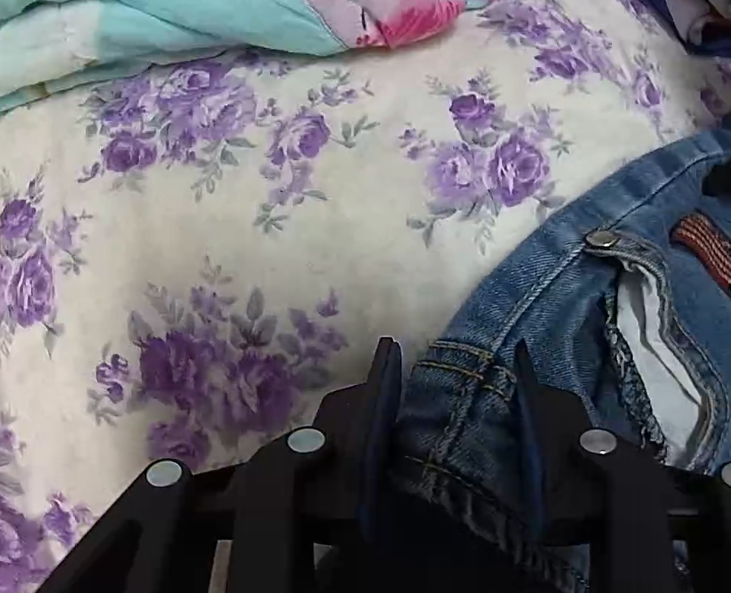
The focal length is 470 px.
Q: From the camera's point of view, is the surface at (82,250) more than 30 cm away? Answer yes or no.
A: no
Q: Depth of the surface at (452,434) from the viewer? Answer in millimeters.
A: I'd estimate 102 mm.
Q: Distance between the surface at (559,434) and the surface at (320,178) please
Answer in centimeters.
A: Approximately 9.4 cm.
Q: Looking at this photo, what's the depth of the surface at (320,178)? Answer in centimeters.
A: Looks like 13.3 cm.
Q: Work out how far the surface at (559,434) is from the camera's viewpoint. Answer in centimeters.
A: 7.9 cm or so.
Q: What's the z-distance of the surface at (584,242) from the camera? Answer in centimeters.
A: Its depth is about 12.1 cm.
